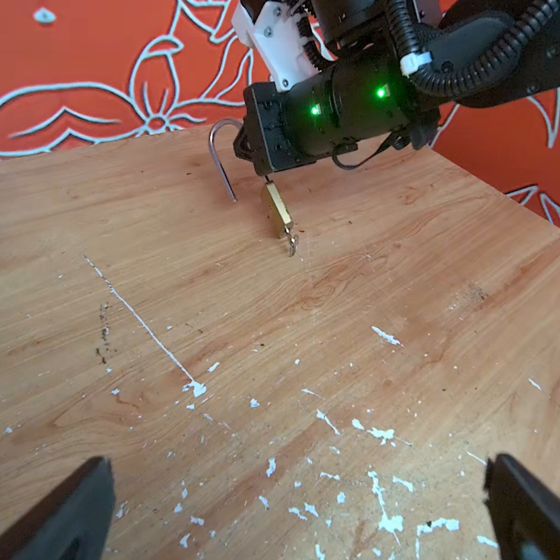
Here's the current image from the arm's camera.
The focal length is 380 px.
range to the padlock near x=276, y=209 (inches)	16.9
the padlock near x=276, y=209 side relative to gripper (left/right)	left
